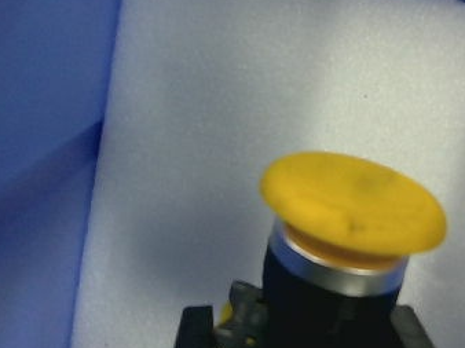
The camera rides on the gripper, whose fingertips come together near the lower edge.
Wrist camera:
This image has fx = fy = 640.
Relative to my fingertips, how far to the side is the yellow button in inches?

right 0.4 inches

